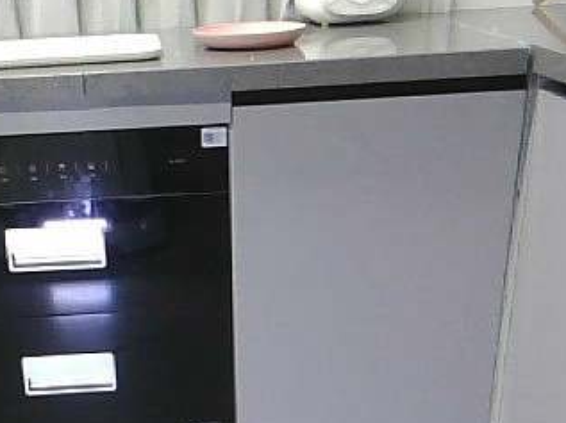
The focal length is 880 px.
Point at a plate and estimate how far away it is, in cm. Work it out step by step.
Location: (236, 34)
Opposite edges: (197, 35), (297, 35)
Apparent size = 297 − 197 = 100 px
Actual size ≈ 17.2 cm
Depth = focal length × actual size / apparent size = 880 × 17.2 / 100 = 151.4 cm
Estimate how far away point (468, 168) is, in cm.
141.5
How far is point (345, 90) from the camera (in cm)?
136.3
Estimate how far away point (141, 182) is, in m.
1.423
